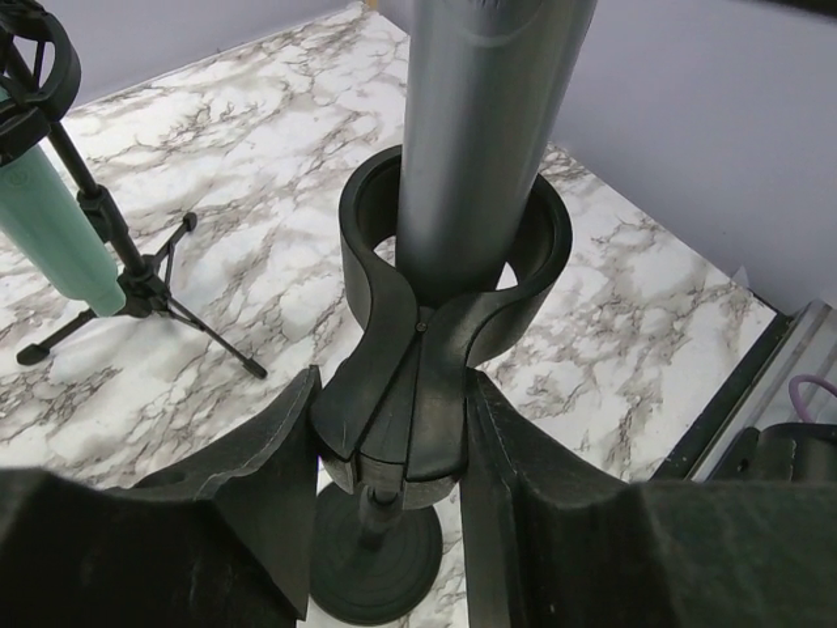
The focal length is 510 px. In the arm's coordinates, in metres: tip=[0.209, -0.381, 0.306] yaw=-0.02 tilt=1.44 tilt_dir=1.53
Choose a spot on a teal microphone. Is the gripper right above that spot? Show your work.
Teal microphone: at (42, 219)
Spot straight below the gripper: (400, 384)
Offset right in the picture: about -0.156 m
Offset up in the picture: about 0.096 m
Picture right, in the arm's axes = (cos(yaw), sin(yaw)) = (cos(-0.02), sin(-0.02)) = (1.000, -0.020)
Picture up, in the arm's axes = (-sin(yaw), cos(yaw)) = (0.020, 1.000)
Move = offset right * picture right + offset up * picture up = -0.156 * (1.000, -0.020) + 0.096 * (0.020, 1.000) = (-0.154, 0.099) m
New position = tip + move = (0.209, -0.381) + (-0.154, 0.099) = (0.055, -0.282) m
Distance to move = sqrt((-0.154)^2 + 0.099^2) = 0.183 m
Lined up (within 0.02 m)? 0.183 >= 0.02, so no
